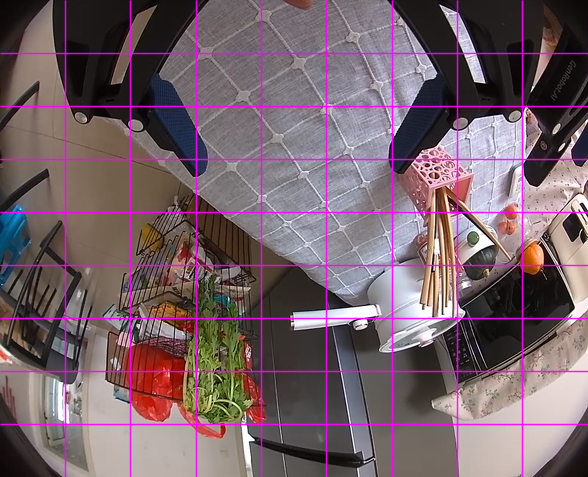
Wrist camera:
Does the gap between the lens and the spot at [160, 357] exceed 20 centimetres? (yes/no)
yes
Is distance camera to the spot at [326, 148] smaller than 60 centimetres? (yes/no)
yes
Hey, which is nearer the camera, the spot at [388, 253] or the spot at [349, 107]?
the spot at [349, 107]
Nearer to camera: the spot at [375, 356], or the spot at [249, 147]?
the spot at [249, 147]
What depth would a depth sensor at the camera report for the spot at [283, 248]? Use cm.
42.9 centimetres
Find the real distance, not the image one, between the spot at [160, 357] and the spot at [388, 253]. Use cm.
51.0 centimetres
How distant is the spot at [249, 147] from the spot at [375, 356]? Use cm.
69.4 centimetres
